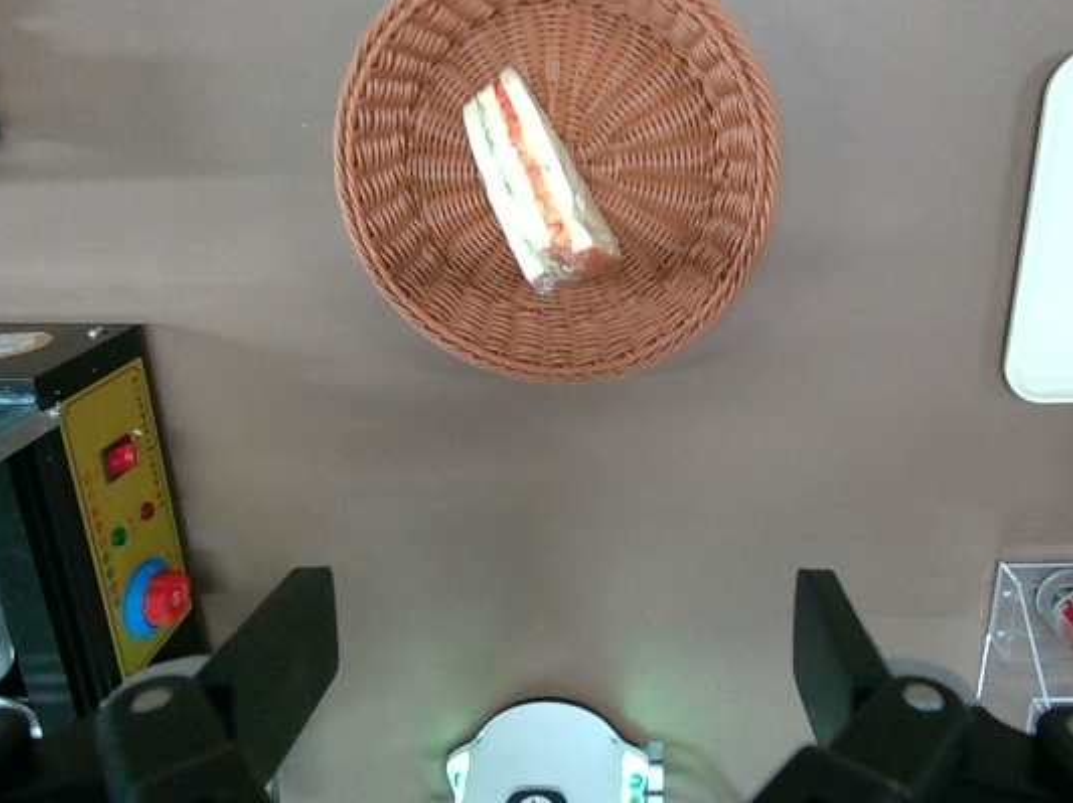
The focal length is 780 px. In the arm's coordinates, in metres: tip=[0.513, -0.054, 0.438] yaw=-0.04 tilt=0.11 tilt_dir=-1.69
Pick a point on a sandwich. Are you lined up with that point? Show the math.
Sandwich: at (538, 184)
Spot straight below the gripper: (612, 258)
Gap right in the image ≈ -0.043 m
Gap up in the image ≈ 0.050 m
Image right, in the arm's axes = (cos(yaw), sin(yaw)) = (cos(-0.04), sin(-0.04)) = (0.999, -0.040)
Image up, in the arm's axes = (-sin(yaw), cos(yaw)) = (0.040, 0.999)
Move = gap right × image right + gap up × image up = -0.043 × (0.999, -0.040) + 0.050 × (0.040, 0.999) = (-0.041, 0.052) m
Goal = tip + move = (0.513, -0.054) + (-0.041, 0.052) = (0.472, -0.002) m
Length of the move = √((-0.041)² + 0.052²) = 0.066 m
Lined up (within 0.02 m)? 0.066 ≥ 0.02, so no
